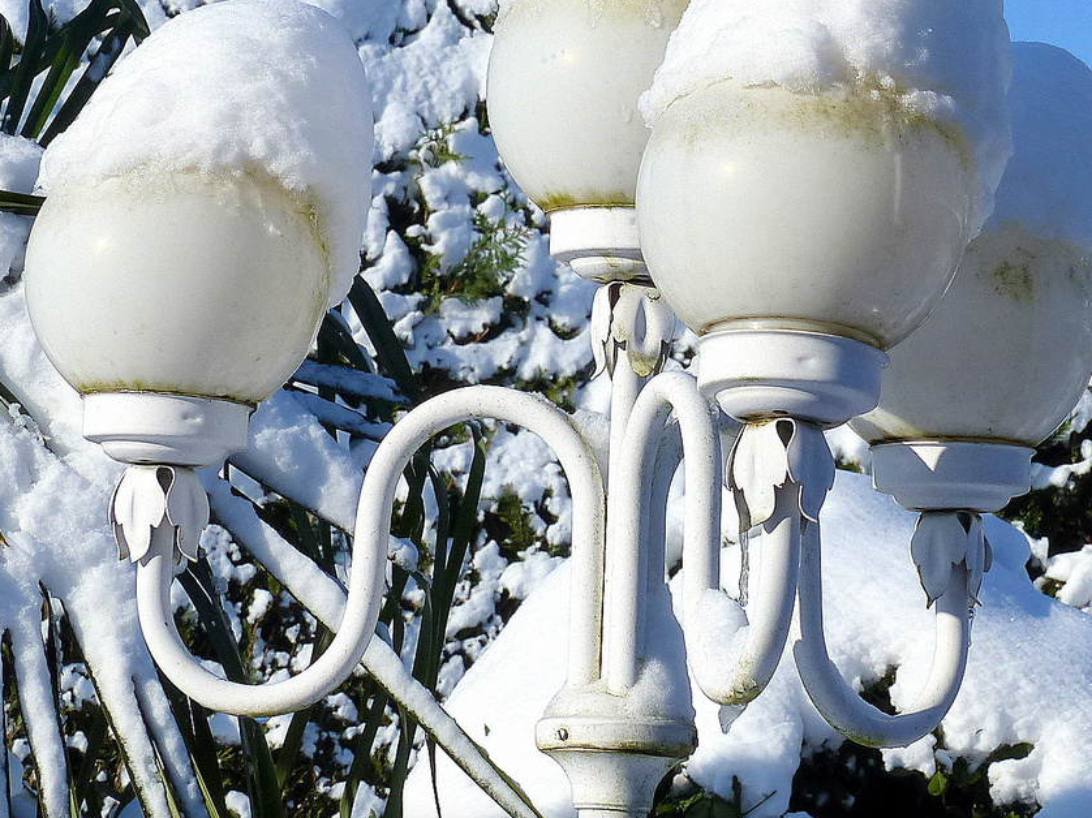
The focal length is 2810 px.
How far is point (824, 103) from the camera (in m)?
1.535
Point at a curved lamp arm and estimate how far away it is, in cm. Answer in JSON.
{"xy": [377, 559], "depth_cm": 174.5}
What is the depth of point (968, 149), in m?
1.575
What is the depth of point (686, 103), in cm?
157.0
